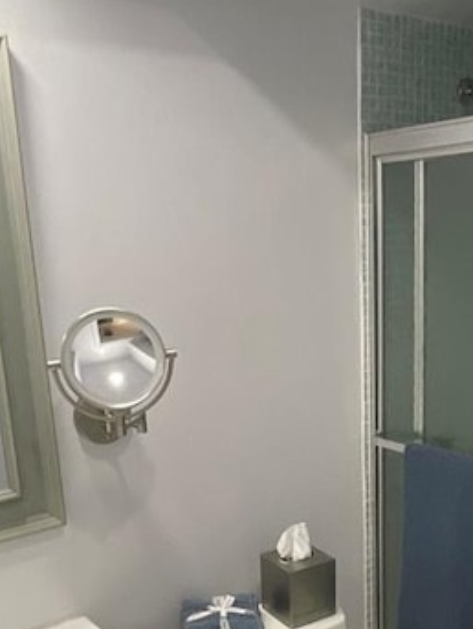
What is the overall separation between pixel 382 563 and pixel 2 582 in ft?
3.40

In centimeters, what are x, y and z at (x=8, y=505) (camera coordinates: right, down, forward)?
(-43, 36, 144)

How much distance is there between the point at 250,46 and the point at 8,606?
48.8 inches

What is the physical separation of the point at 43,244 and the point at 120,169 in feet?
0.71

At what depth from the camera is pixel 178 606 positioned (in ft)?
5.46

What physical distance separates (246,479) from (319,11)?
3.46 feet

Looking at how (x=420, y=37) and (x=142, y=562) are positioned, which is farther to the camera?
(x=420, y=37)

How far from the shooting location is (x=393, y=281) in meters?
1.95

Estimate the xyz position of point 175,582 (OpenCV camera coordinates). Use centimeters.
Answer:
(-14, 60, 166)

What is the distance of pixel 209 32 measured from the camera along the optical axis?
169 centimetres

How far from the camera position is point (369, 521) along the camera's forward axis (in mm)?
2011

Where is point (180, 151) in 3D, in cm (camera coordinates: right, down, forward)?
(-11, -31, 166)

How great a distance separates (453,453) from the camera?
172 centimetres

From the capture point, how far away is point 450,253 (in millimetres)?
1839

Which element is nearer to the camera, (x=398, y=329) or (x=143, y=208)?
(x=143, y=208)

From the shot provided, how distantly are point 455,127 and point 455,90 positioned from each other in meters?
0.41

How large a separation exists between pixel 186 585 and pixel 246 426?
1.26 ft

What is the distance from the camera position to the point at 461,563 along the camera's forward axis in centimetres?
168

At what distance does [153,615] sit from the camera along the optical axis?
1.63 metres

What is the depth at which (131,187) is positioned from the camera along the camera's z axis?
62.8 inches
